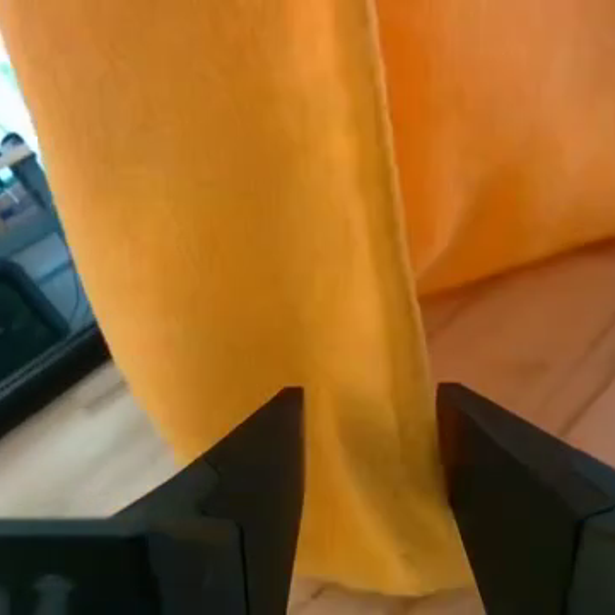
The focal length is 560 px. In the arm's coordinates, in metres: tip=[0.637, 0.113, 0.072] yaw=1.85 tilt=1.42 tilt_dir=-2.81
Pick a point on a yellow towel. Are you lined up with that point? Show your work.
Yellow towel: pixel (323, 154)
Going straight down, the gripper lands at: (367, 409)
Gap right in the picture ≈ 0.008 m, after correcting for the viewing angle (in raw pixels, the point is left of the landing spot)
Gap up in the picture ≈ 0.009 m
Picture right, in the arm's axes = (cos(yaw), sin(yaw)) = (cos(1.85), sin(1.85)) = (-0.276, 0.961)
Picture up, in the arm's axes = (-sin(yaw), cos(yaw)) = (-0.961, -0.276)
Move = gap right · picture right + gap up · picture up = 0.008 · (-0.276, 0.961) + 0.009 · (-0.961, -0.276) = (-0.011, 0.005) m
Target = tip + move = (0.637, 0.113) + (-0.011, 0.005) = (0.626, 0.118) m
Distance to move = √((-0.011)² + 0.005²) = 0.012 m
Lined up (within 0.02 m)? 0.012 < 0.02, so yes
